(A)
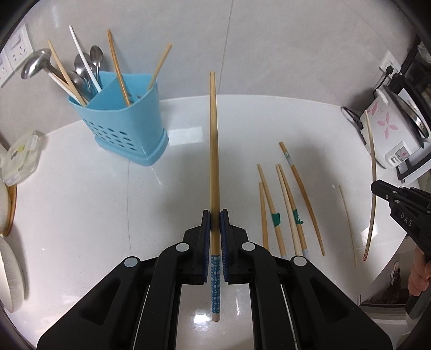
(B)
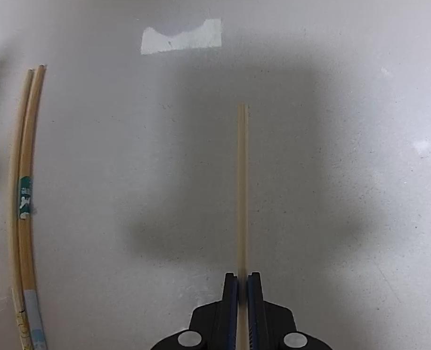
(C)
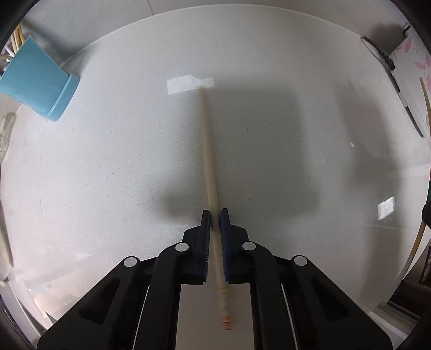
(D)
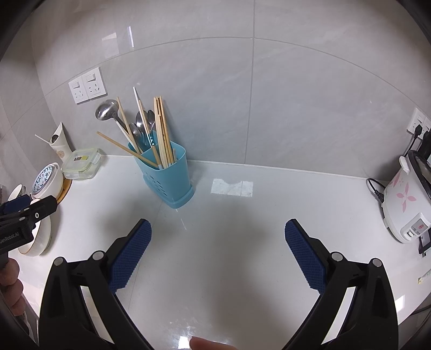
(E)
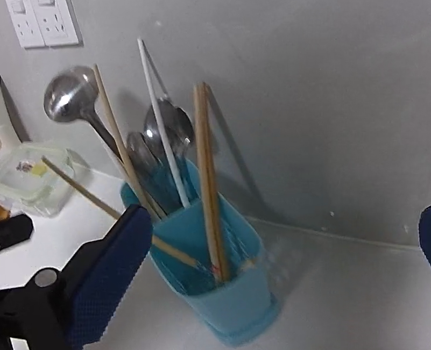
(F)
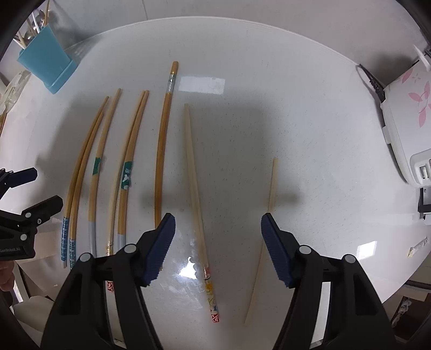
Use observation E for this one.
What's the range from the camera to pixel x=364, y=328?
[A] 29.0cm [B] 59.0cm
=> [A] 29.0cm
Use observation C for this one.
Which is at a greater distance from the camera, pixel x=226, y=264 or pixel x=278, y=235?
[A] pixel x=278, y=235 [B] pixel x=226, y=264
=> [A] pixel x=278, y=235
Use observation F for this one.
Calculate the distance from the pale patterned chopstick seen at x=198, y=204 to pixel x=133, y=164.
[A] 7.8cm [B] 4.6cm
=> [A] 7.8cm
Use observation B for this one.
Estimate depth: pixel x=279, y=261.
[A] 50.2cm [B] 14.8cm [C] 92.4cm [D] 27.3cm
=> [B] 14.8cm
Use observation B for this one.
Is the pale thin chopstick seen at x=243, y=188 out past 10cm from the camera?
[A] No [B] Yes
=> [B] Yes
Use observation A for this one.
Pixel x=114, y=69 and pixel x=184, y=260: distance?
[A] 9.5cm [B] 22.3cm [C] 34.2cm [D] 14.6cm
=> [C] 34.2cm
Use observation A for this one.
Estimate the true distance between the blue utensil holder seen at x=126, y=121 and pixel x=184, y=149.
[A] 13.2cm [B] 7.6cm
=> [A] 13.2cm
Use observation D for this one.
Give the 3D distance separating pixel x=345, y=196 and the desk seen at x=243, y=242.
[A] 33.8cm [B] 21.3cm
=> [A] 33.8cm
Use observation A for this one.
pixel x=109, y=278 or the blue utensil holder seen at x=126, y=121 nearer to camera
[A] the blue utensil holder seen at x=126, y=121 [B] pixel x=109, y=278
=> [B] pixel x=109, y=278
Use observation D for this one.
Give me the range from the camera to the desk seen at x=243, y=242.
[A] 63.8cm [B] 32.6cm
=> [B] 32.6cm
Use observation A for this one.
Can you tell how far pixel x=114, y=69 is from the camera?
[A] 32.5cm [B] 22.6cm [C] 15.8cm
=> [B] 22.6cm
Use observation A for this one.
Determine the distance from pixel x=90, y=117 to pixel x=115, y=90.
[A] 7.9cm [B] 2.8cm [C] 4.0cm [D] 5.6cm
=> [D] 5.6cm
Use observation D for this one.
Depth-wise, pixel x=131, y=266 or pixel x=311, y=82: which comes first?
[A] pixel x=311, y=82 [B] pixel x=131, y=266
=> [B] pixel x=131, y=266
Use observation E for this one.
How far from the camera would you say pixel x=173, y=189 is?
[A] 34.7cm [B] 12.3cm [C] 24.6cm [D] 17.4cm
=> [A] 34.7cm
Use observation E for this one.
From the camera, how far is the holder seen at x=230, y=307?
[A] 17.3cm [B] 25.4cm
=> [B] 25.4cm
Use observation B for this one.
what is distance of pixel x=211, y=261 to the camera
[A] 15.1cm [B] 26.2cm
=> [A] 15.1cm
